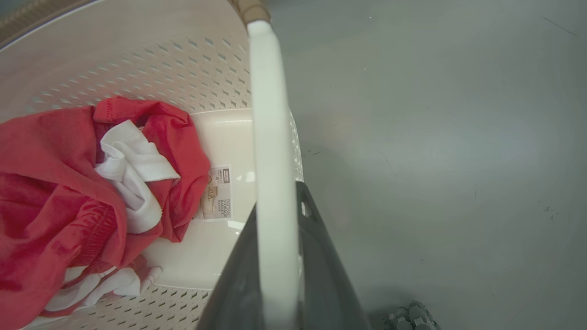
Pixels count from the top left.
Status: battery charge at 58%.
Q: distance from camera to the white cloth at [133, 169]?
A: 190 millimetres
Q: Give me the difference in range between the spot at [466, 141] and the small printed label at [219, 192], the first being farther.
A: 62 millimetres
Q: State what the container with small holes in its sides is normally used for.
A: It is normally used for holding or carrying laundry.
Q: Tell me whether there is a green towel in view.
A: No, there is no green towel in view.
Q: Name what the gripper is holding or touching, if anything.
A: The basket's white rim
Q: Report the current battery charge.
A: 58%
